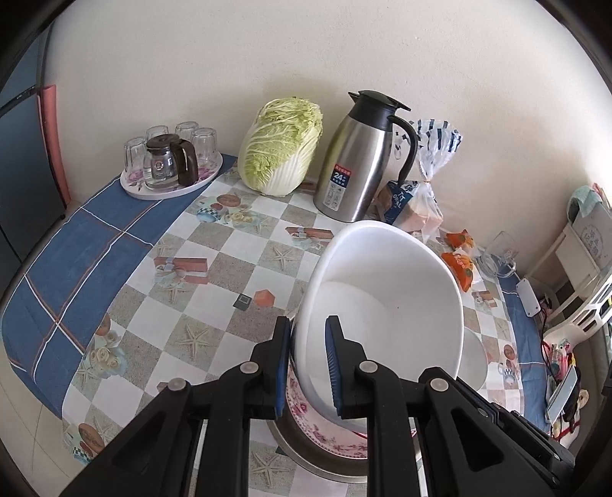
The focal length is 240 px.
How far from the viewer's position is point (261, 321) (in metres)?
0.310

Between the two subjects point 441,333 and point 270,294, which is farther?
point 270,294

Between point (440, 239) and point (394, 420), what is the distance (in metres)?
0.614

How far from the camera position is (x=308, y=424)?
0.195 meters

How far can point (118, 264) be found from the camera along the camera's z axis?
30.1 centimetres

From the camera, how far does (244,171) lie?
1.408ft

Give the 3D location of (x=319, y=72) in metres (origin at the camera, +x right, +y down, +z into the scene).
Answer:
(0.031, -0.425, 0.394)

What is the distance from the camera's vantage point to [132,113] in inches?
19.60

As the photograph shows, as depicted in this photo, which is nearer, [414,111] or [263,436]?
[263,436]

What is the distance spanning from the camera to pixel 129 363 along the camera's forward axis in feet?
0.712

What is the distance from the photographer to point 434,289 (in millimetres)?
140

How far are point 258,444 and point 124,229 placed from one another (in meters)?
0.421

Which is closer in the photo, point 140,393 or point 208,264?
point 140,393

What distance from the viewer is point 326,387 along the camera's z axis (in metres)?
0.131

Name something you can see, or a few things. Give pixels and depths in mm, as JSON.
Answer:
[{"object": "counter", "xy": [214, 268], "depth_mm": 346}]

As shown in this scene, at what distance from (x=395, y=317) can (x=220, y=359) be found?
0.214 meters

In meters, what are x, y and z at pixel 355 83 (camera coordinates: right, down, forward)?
(0.111, -0.395, 0.399)

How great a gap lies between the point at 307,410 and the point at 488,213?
684 millimetres
